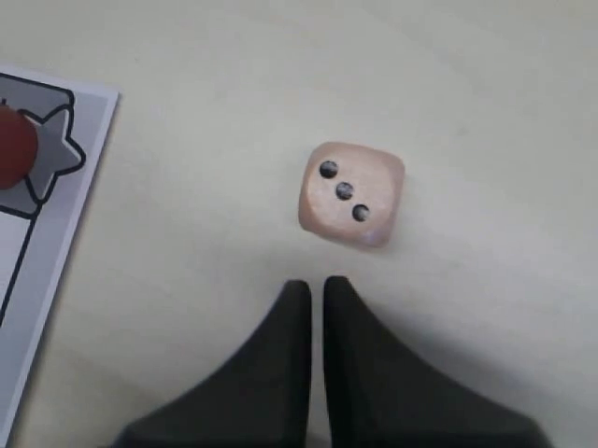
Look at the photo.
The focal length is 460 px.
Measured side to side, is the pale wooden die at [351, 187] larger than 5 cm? No.
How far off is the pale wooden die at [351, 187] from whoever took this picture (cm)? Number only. 14.0
